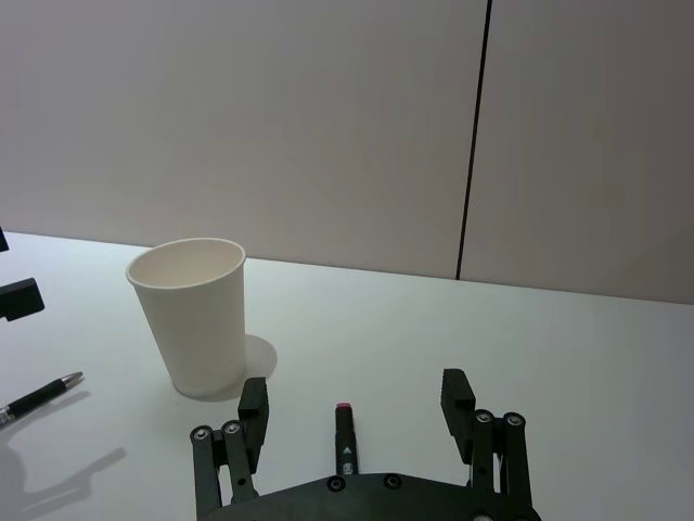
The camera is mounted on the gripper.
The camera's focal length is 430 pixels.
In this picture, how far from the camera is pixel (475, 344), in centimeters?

Roughly 41.8 centimeters

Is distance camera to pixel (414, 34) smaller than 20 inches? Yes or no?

Yes

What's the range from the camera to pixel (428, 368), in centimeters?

Roughly 38.8 centimeters

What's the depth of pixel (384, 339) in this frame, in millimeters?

Roughly 424 millimeters

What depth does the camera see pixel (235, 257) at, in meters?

Roughly 0.349 meters

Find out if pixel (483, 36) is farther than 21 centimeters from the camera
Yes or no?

Yes

